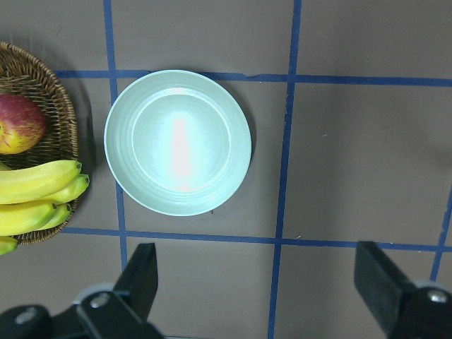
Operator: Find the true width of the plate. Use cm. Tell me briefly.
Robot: Probably around 19.6 cm.
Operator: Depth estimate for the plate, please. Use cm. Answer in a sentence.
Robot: I'd say 45.6 cm.
